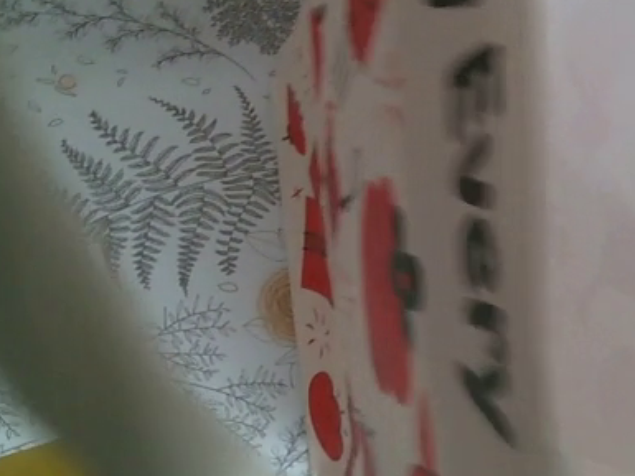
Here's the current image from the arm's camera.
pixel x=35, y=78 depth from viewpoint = 334mm
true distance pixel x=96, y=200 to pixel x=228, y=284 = 76mm
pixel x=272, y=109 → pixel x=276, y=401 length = 153mm
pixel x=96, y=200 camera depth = 330mm
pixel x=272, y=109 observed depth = 353mm
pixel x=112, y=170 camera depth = 334mm
